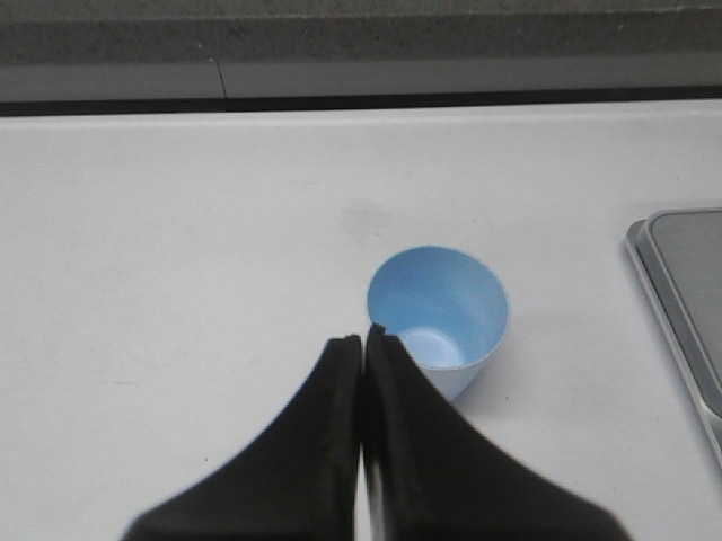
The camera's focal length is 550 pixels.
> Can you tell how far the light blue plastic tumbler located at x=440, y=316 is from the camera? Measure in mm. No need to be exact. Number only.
359
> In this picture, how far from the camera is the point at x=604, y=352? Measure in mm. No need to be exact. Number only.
363
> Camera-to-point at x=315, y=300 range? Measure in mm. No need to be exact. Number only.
386
